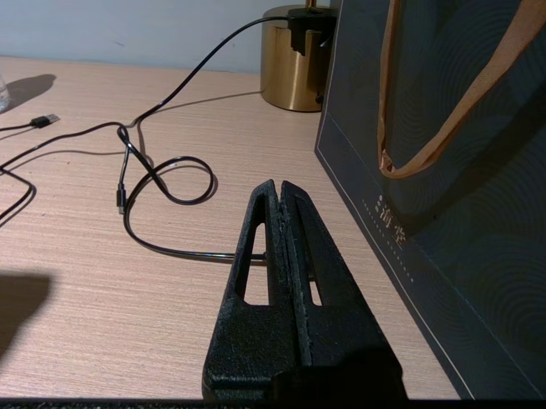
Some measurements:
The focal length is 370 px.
<question>In the actual world, point x=153, y=326 is how far from the dark bag @ x=479, y=199 in millimetres? Return JSON.</question>
<answer>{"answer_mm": 226}</answer>
<question>Tell me by how much point x=106, y=267 is farther from the camera than point x=517, y=375. [millimetres] Return JSON.</question>
<answer>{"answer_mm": 93}</answer>
<question>Give the range difference of point x=218, y=147 relative to the dark bag @ x=479, y=199. [millimetres] Return JSON.</question>
<answer>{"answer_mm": 226}</answer>
